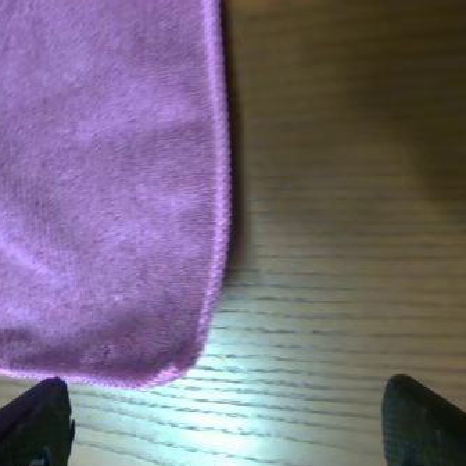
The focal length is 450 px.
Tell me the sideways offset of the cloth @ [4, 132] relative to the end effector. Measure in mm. Left 77 millimeters.
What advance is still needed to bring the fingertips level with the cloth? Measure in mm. 89 millimeters.
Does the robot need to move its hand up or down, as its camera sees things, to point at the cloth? Up.
